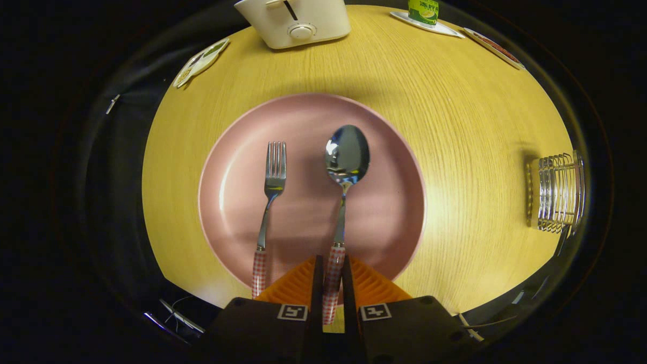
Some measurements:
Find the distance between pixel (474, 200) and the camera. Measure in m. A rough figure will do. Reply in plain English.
Its depth is about 0.13 m.
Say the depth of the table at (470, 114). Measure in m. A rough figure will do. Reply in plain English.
The depth is 0.13 m.
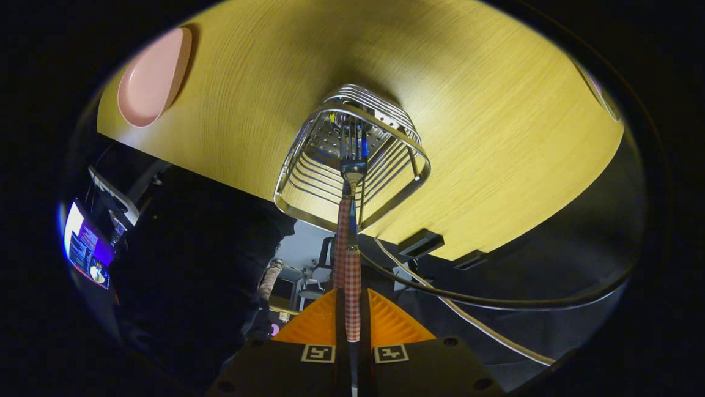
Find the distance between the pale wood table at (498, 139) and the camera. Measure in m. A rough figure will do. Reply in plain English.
Its depth is about 0.17 m.
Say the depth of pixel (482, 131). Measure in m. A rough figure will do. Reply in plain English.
The depth is 0.16 m.
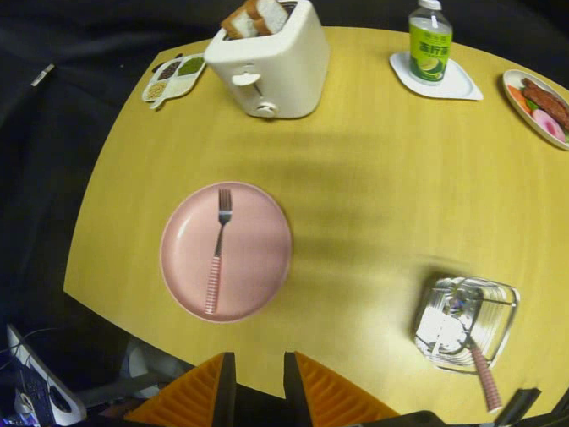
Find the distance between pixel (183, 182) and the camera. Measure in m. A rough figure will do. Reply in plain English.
Its depth is about 0.45 m.
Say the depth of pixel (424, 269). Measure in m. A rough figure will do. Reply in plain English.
The depth is 0.31 m.
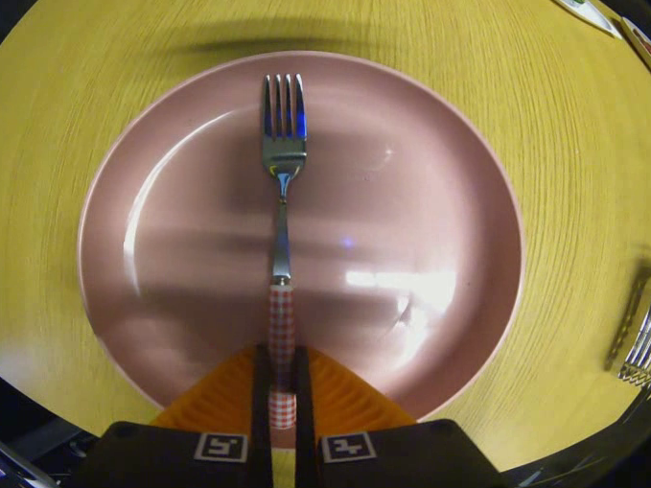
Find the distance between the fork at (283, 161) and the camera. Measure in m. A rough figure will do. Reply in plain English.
Its depth is about 0.14 m.
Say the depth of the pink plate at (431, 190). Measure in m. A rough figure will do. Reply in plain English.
The depth is 0.15 m.
